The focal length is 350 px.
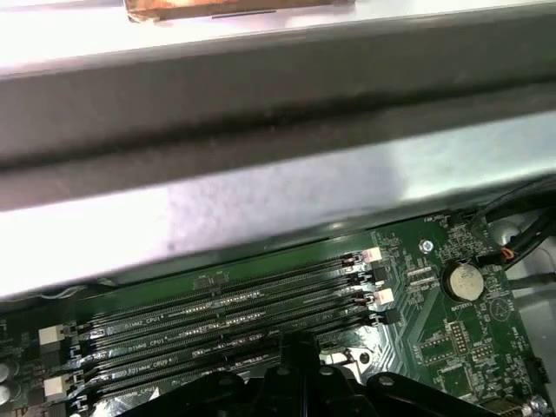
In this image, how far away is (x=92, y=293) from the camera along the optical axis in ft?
0.541

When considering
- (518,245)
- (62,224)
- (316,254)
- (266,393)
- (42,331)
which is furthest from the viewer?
(518,245)

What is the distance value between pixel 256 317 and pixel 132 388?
6.5cm

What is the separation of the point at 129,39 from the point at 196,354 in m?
0.192

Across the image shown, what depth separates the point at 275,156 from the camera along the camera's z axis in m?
0.032

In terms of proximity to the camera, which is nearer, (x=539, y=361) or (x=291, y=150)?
(x=291, y=150)

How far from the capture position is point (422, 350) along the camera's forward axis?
7.16 inches

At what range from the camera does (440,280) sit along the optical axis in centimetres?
19.2

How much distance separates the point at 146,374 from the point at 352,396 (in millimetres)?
113

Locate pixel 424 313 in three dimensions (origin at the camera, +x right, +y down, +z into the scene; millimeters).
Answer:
(80, 54, 187)

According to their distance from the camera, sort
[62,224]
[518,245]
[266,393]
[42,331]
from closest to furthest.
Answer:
1. [62,224]
2. [266,393]
3. [42,331]
4. [518,245]

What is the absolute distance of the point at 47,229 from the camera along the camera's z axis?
0.028 metres

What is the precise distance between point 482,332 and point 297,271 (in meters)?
0.110

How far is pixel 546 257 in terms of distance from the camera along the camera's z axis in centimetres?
22.3

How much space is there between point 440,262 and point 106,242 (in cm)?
19.9

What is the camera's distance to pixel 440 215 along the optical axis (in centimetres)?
20.0

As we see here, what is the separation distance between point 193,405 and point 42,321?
4.68 inches

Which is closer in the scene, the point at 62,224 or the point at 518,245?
the point at 62,224

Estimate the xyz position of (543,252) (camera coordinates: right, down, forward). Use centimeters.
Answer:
(17.5, 2.6, 22.3)

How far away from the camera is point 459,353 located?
184mm

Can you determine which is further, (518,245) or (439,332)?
(518,245)

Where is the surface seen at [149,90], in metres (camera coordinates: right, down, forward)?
(-0.011, -0.011, 0.030)

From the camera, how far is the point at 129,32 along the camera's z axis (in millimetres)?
215
